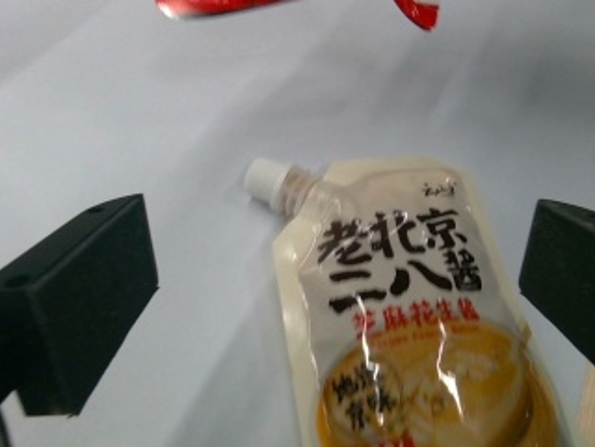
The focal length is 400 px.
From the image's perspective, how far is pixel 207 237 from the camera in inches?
6.50

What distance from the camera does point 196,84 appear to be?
21.2 cm

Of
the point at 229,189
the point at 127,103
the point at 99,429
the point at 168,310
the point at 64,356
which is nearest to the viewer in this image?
the point at 64,356

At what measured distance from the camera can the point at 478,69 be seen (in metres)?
0.23

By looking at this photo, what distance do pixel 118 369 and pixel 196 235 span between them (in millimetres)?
56

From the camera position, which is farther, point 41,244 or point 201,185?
point 201,185

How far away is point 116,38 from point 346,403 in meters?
0.23

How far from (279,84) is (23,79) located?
0.13 m

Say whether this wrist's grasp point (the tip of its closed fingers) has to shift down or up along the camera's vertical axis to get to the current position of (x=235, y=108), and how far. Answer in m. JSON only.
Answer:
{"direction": "up", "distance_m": 0.064}

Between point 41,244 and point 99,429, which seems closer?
point 41,244

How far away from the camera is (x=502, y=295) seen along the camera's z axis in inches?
5.77

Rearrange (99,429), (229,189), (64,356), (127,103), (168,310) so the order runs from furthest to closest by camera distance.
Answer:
1. (127,103)
2. (229,189)
3. (168,310)
4. (99,429)
5. (64,356)

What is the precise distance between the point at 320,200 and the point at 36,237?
0.11 metres

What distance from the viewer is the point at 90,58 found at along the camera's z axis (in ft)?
0.72

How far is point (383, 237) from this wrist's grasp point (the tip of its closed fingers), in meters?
0.04

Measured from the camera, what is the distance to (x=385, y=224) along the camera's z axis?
151mm

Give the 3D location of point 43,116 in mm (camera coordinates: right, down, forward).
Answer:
(-123, -52, 197)

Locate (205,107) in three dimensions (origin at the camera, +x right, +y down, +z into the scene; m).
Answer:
(-0.046, -0.059, 0.204)

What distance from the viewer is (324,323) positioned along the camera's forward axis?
13.4 centimetres

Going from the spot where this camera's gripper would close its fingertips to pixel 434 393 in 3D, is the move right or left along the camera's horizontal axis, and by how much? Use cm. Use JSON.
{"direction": "right", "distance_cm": 2.7}

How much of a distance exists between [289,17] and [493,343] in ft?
0.69

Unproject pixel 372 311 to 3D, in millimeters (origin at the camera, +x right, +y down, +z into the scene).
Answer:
(25, 29, 132)

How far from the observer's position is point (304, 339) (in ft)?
0.44

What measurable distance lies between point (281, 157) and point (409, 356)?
10.5 centimetres

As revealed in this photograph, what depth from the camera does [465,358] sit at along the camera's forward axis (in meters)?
0.12

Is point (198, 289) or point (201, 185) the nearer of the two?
point (198, 289)

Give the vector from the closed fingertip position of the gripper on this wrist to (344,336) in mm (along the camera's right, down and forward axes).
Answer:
(2, 30, 18)
